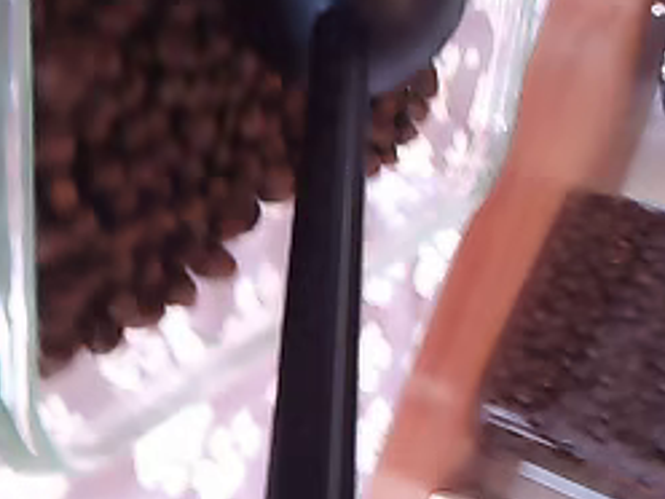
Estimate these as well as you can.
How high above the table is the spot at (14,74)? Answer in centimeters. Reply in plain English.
The spot at (14,74) is 6.2 centimeters above the table.
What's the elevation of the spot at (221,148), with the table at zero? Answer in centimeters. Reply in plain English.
Measured up from the table, the spot at (221,148) is at 3.8 centimeters.
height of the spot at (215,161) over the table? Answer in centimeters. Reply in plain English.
The spot at (215,161) is 3.9 centimeters above the table.
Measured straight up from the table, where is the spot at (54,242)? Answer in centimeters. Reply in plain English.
Measured up from the table, the spot at (54,242) is at 4.6 centimeters.
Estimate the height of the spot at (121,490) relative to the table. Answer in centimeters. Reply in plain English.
Measured up from the table, the spot at (121,490) is at 0.0 centimeters.
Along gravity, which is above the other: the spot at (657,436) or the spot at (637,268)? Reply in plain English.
The one that's higher is the spot at (657,436).
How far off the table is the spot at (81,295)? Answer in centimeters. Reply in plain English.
The spot at (81,295) is 4.6 centimeters above the table.
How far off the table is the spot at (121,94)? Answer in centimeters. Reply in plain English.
The spot at (121,94) is 3.9 centimeters above the table.
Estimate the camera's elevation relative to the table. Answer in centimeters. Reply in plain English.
The camera is 16.8 centimeters above the table.
